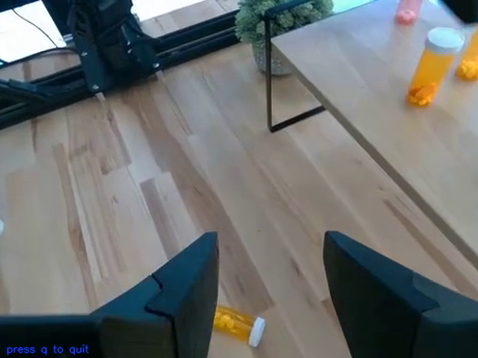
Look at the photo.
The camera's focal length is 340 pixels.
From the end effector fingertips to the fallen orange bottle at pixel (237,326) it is 10 inches.
